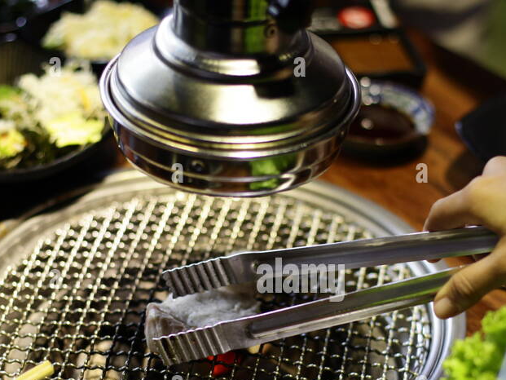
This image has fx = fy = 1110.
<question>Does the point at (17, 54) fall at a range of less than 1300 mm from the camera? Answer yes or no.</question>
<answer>yes</answer>
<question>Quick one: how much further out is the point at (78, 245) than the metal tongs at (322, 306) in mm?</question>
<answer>125</answer>
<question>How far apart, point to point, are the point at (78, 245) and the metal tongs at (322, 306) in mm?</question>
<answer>212</answer>
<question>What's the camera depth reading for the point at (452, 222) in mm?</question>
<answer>639</answer>
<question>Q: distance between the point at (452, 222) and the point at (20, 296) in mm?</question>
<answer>287</answer>
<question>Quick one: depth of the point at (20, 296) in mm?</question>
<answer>726</answer>
